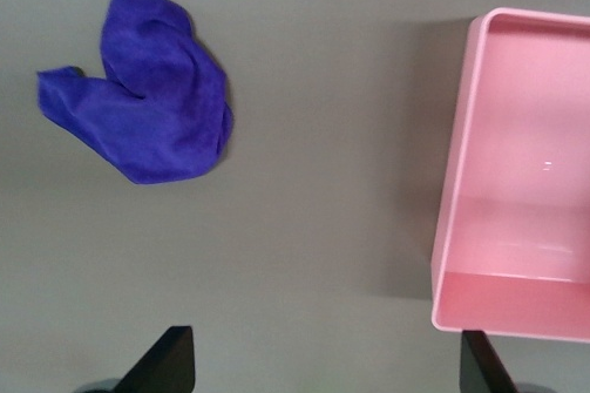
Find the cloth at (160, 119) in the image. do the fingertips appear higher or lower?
Lower.
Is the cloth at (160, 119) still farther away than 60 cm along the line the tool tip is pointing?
Nope.
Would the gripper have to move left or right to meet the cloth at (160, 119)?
Left.
